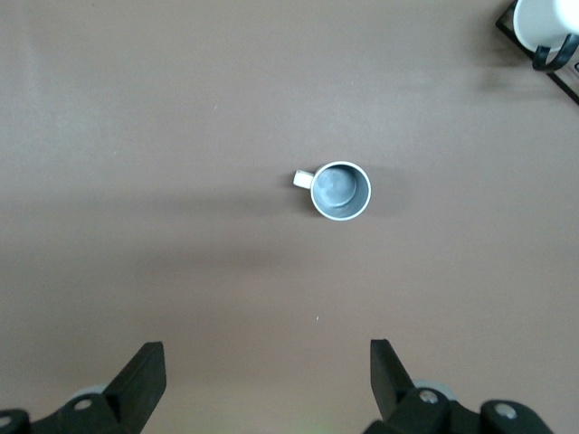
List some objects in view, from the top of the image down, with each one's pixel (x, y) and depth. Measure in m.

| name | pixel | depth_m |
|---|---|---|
| white mug | [541, 26] | 0.439 |
| white mug | [339, 190] | 0.571 |

